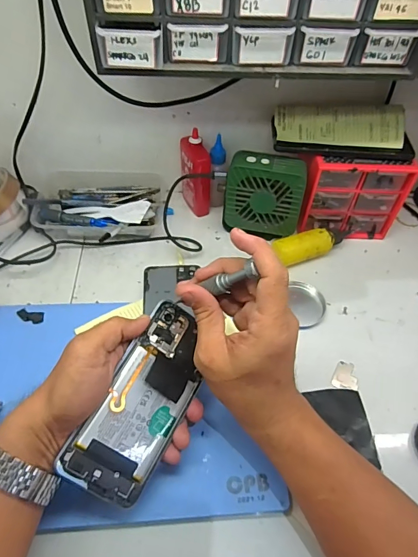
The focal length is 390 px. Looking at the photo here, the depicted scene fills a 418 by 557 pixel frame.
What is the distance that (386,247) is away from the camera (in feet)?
1.783

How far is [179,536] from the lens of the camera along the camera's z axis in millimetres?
335

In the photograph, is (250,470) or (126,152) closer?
(250,470)

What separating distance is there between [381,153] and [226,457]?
380 mm

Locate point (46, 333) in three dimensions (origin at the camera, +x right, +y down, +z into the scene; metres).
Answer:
(-0.178, 0.060, 0.436)

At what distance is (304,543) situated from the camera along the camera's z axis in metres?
0.331

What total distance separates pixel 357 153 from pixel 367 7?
17.0cm

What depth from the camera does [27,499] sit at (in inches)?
11.62

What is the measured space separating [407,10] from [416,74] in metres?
0.055

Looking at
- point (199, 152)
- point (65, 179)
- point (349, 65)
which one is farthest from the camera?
point (65, 179)

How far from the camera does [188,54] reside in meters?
0.340

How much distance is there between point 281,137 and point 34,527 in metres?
0.457

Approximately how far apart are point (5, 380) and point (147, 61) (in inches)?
13.03

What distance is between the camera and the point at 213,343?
1.003ft

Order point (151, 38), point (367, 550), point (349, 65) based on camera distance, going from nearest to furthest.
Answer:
point (367, 550) < point (151, 38) < point (349, 65)

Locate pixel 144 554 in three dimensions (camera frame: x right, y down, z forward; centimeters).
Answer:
(-5.3, 22.5, 32.5)

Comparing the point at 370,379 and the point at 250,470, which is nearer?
the point at 250,470

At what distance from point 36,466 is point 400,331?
1.308ft

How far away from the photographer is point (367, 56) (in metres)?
0.345

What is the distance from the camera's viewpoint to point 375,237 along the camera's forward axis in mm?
551

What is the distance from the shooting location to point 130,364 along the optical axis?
13.38 inches

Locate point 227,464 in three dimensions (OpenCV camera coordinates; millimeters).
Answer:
(17, 169, 359)
